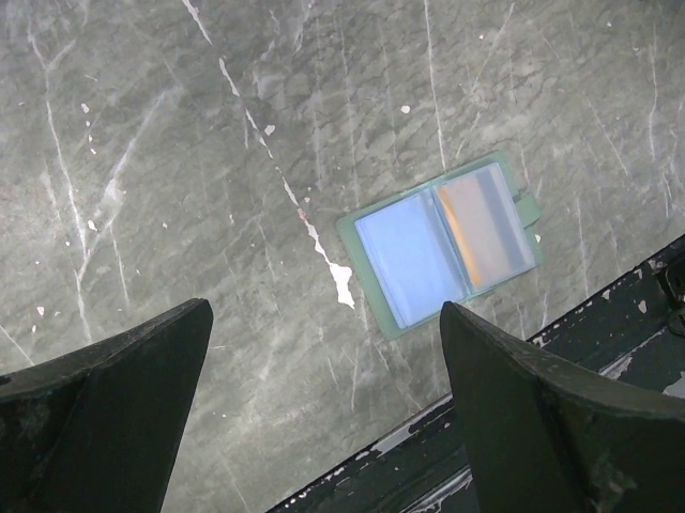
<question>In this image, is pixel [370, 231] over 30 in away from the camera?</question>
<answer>no</answer>
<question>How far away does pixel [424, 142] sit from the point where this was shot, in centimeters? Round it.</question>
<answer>35 cm.</answer>
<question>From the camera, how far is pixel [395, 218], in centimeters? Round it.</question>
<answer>Estimated at 33 cm.</answer>
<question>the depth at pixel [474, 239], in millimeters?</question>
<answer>337 mm or so.</answer>
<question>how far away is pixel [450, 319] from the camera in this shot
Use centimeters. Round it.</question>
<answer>14 cm from the camera.</answer>
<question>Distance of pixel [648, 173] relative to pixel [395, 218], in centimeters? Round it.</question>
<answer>approx 26 cm</answer>
